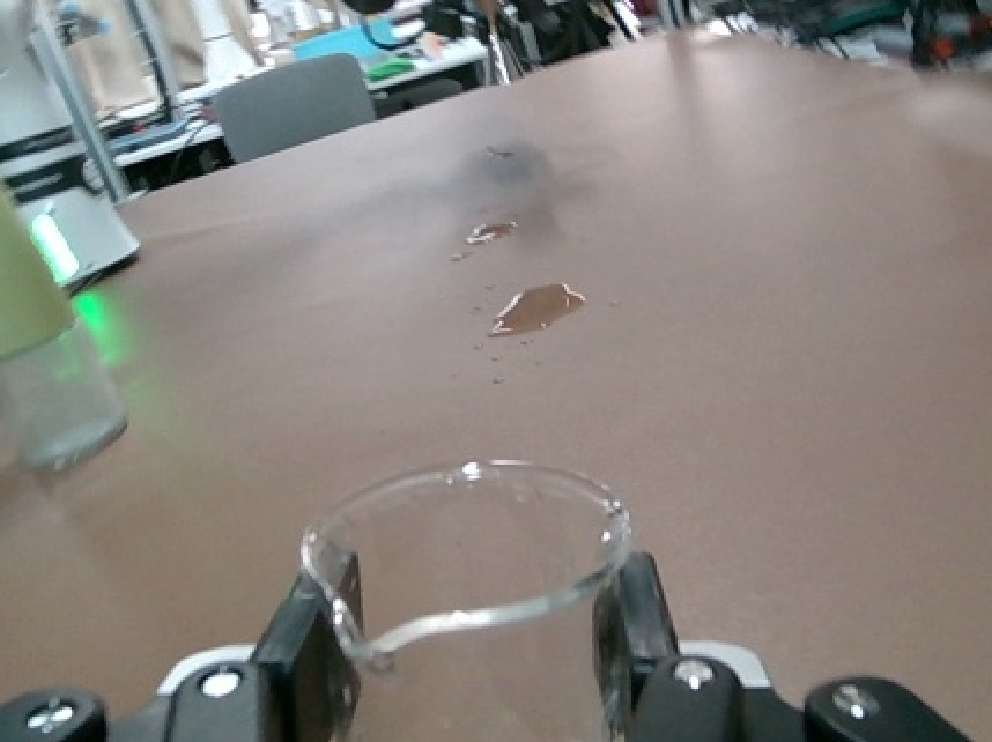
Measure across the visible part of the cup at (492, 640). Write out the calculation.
Physical size ≈ 4.0 cm
Edge pixels: (338, 640), (613, 640)
Apparent size = 613 − 338 = 275 px
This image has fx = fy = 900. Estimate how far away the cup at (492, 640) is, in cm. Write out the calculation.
Depth = focal length × physical size ÷ apparent size = 900 × 4.0 ÷ 275 = 13.1 cm
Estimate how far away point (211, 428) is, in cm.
58.8
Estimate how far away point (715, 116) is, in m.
1.011
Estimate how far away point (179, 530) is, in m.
0.474
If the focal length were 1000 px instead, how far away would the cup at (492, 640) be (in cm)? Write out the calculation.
Depth = focal length × physical size ÷ apparent size = 1000 × 4.0 ÷ 275 = 14.5 cm
